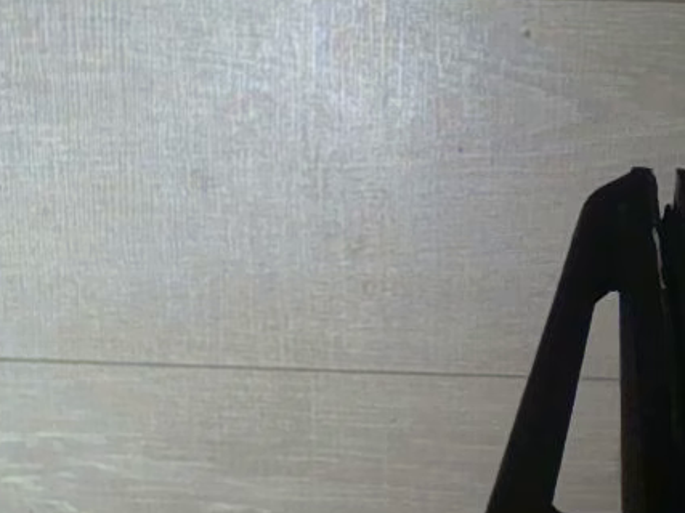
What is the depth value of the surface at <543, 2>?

around 49.7 centimeters

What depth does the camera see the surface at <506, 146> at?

around 51.9 centimeters

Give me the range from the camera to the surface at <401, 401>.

around 56.4 centimeters

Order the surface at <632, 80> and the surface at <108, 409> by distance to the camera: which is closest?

the surface at <632, 80>

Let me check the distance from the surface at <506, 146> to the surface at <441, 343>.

around 11.0 centimeters

